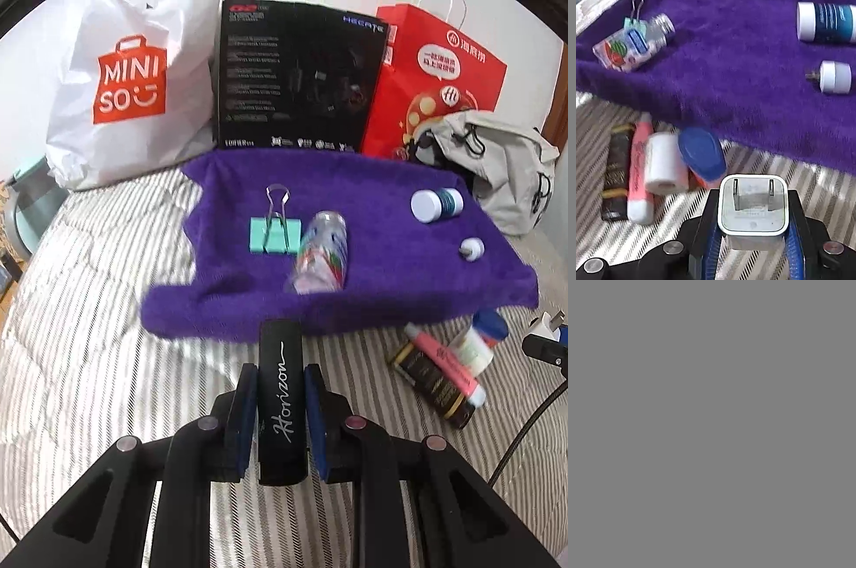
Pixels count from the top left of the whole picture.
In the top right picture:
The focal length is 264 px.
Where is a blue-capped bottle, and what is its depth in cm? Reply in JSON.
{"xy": [703, 156], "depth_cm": 14.3}
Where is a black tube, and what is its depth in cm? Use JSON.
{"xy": [616, 173], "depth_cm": 16.6}
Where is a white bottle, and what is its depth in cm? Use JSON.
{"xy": [665, 165], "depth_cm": 15.0}
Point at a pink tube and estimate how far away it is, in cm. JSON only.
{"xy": [639, 177], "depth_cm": 16.1}
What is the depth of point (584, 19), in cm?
34.5
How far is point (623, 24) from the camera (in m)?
0.281
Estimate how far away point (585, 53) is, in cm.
23.6
